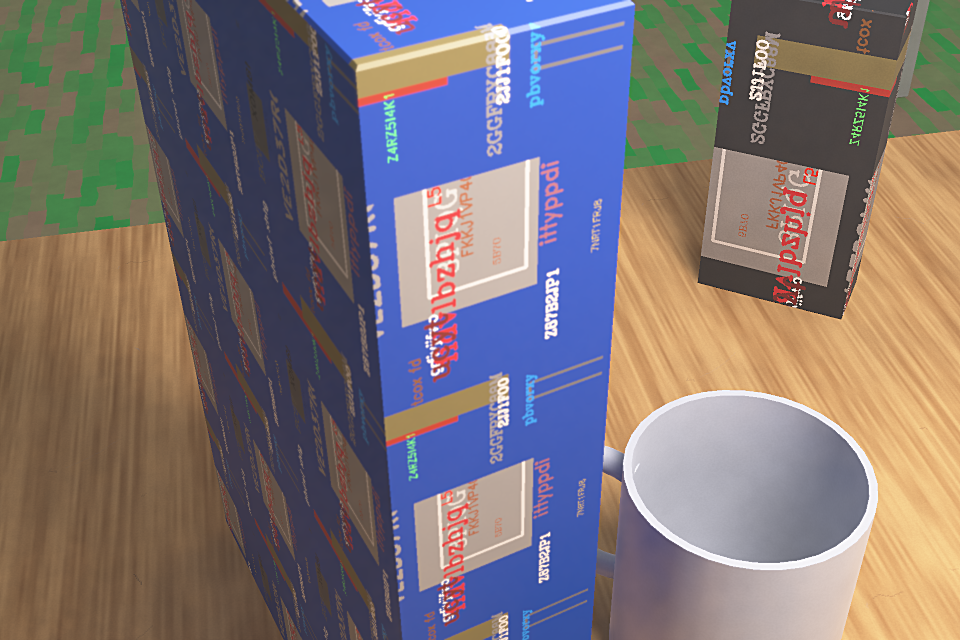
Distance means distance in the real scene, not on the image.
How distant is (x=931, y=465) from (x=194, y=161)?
1.263ft

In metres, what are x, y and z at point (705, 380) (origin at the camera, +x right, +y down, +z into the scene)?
(0.116, 0.031, 0.633)

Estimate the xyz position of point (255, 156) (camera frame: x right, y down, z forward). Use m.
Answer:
(-0.055, -0.040, 0.301)

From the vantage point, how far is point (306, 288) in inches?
11.61

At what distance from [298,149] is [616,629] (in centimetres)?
28.5

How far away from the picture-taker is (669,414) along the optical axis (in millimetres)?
471

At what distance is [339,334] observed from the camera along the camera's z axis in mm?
280

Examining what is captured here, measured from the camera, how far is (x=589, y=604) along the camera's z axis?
0.35 meters

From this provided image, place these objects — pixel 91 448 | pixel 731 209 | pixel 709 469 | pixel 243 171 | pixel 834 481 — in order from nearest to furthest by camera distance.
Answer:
pixel 243 171 → pixel 834 481 → pixel 709 469 → pixel 91 448 → pixel 731 209

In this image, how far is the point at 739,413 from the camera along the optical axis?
1.577ft

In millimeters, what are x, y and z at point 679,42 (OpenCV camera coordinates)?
(378, -525, 2328)

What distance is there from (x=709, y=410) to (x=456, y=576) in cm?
19.6

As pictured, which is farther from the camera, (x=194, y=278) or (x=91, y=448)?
(x=91, y=448)

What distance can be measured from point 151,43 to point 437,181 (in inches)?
6.99

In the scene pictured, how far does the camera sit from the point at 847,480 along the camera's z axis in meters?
0.46

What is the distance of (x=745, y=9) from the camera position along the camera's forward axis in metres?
0.59

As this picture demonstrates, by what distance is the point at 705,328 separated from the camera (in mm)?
667

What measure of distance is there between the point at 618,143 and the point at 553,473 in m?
0.09

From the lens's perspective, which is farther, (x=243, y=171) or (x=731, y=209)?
(x=731, y=209)

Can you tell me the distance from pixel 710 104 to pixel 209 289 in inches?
71.85

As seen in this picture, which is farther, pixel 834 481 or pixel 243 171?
pixel 834 481

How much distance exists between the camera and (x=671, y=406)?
470mm

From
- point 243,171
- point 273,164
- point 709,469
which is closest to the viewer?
point 273,164
